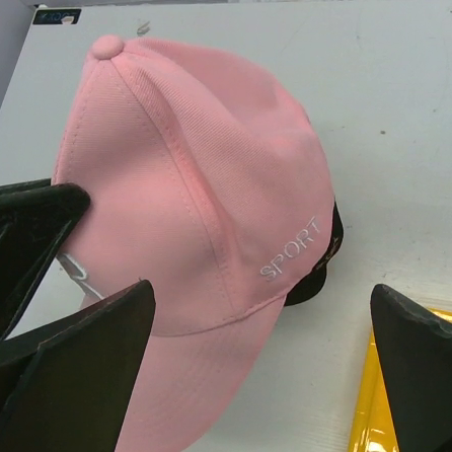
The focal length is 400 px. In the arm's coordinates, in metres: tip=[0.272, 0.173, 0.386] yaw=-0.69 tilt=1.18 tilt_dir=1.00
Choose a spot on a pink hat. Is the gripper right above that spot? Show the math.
Pink hat: pixel (198, 159)
Going straight down, the gripper lands at: (352, 341)
Offset right in the picture ~ -0.038 m
Offset up in the picture ~ 0.068 m
Picture right, in the arm's axes = (cos(yaw), sin(yaw)) = (cos(-0.69), sin(-0.69)) = (0.771, -0.637)
Picture up, in the arm's axes = (-sin(yaw), cos(yaw)) = (0.637, 0.771)
Move = offset right * picture right + offset up * picture up = -0.038 * (0.771, -0.637) + 0.068 * (0.637, 0.771) = (0.014, 0.077) m
Goal = tip + move = (0.272, 0.173) + (0.014, 0.077) = (0.286, 0.250) m
Length of the move = sqrt(0.014**2 + 0.077**2) = 0.078 m
Lined up (within 0.02 m)? 0.078 >= 0.02, so no
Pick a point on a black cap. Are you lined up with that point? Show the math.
Black cap: pixel (310, 286)
Going straight down, the gripper lands at: (352, 341)
Offset right in the picture ~ -0.042 m
Offset up in the picture ~ 0.062 m
Picture right, in the arm's axes = (cos(yaw), sin(yaw)) = (cos(-0.69), sin(-0.69)) = (0.771, -0.637)
Picture up, in the arm's axes = (-sin(yaw), cos(yaw)) = (0.637, 0.771)
Move = offset right * picture right + offset up * picture up = -0.042 * (0.771, -0.637) + 0.062 * (0.637, 0.771) = (0.007, 0.075) m
Goal = tip + move = (0.272, 0.173) + (0.007, 0.075) = (0.279, 0.248) m
Length of the move = sqrt(0.007**2 + 0.075**2) = 0.075 m
Lined up (within 0.02 m)? 0.075 >= 0.02, so no
